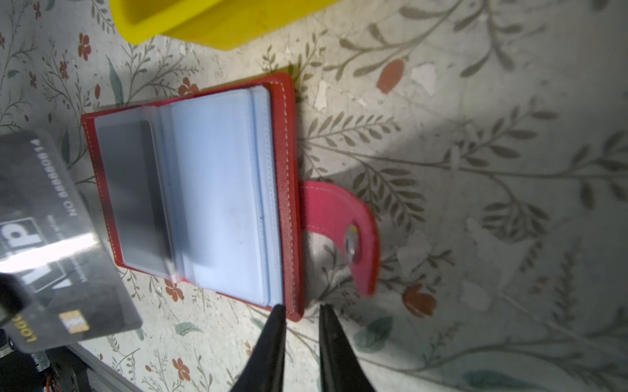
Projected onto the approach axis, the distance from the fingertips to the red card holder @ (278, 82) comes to 4 centimeters.
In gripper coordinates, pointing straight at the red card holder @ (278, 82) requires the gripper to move up.
